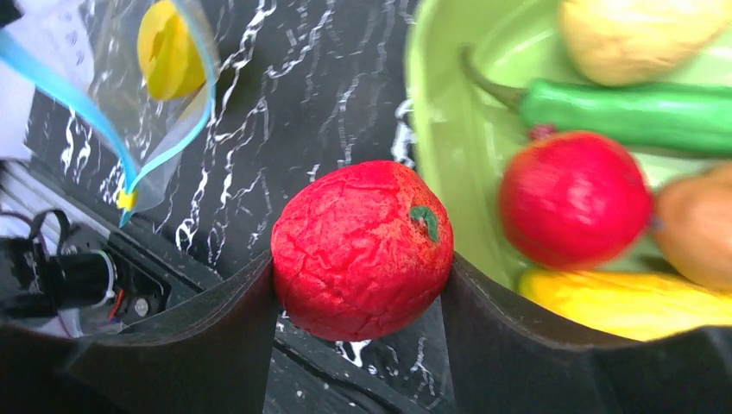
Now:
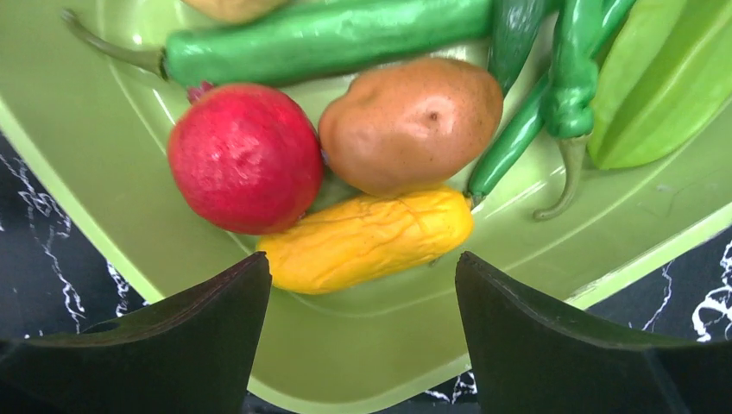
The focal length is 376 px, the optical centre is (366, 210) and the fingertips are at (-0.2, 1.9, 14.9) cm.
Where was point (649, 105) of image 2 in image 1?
out of view
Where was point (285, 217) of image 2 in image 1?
[581, 262]
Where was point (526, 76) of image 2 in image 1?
out of view
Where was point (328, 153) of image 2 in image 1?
[667, 222]
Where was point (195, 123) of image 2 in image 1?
[555, 153]
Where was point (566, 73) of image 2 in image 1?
out of view
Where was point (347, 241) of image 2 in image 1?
[640, 313]
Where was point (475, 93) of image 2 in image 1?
out of view
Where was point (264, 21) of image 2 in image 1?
[630, 89]
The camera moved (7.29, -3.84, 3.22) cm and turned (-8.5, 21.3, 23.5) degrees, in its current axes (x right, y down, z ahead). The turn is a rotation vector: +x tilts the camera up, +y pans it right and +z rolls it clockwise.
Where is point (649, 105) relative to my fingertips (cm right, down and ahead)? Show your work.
Match in image 1: out of view, so can't triangulate
Depth by eye ~ 17.1 cm
Right of the camera ~ 13.1 cm
Down from the camera ~ -4.9 cm
Offset = (right, down, depth) - fingertips = (13.1, -4.9, 17.1) - (-0.2, 1.9, 14.9) = (13.3, -6.8, 2.2) cm
Would the fingertips close on that exact spot? no
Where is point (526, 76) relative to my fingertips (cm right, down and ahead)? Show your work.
Match in image 1: out of view, so can't triangulate
Depth by eye ~ 20.3 cm
Right of the camera = (x - centre x) * depth / focal length = (526 - 366) * 20.3 / 376 = 8.6 cm
Down from the camera = (y - centre y) * depth / focal length = (76 - 210) * 20.3 / 376 = -7.2 cm
Offset = (right, down, depth) - fingertips = (8.6, -7.2, 20.3) - (-0.2, 1.9, 14.9) = (8.8, -9.1, 5.4) cm
Would the fingertips close on that exact spot? no
